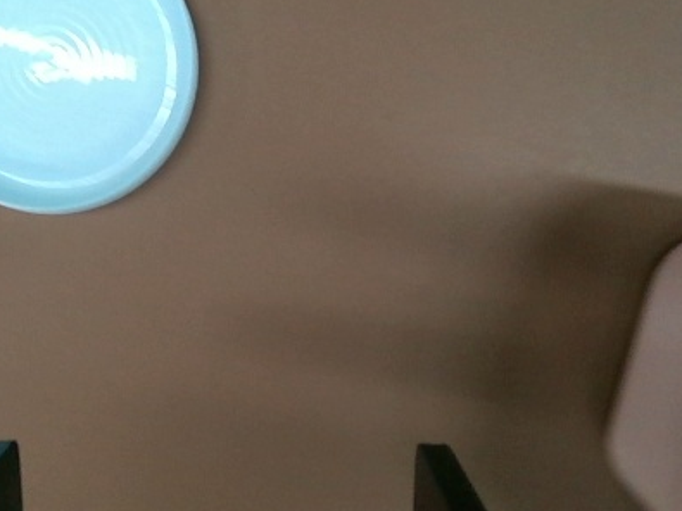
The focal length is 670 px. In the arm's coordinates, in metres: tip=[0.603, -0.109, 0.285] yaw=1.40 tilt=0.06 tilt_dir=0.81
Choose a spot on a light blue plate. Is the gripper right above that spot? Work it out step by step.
Light blue plate: at (40, 40)
Going straight down, the gripper lands at: (221, 268)
Error right in the picture ≈ -0.109 m
Error up in the picture ≈ 0.150 m
Picture right, in the arm's axes = (cos(yaw), sin(yaw)) = (cos(1.40), sin(1.40)) = (0.170, 0.985)
Picture up, in the arm's axes = (-sin(yaw), cos(yaw)) = (-0.985, 0.170)
Move = error right · picture right + error up · picture up = -0.109 · (0.170, 0.985) + 0.150 · (-0.985, 0.170) = (-0.166, -0.082) m
Goal = tip + move = (0.603, -0.109) + (-0.166, -0.082) = (0.437, -0.191) m
Distance to move = √((-0.166)² + (-0.082)²) = 0.185 m
Lined up (within 0.02 m)? 0.185 ≥ 0.02, so no
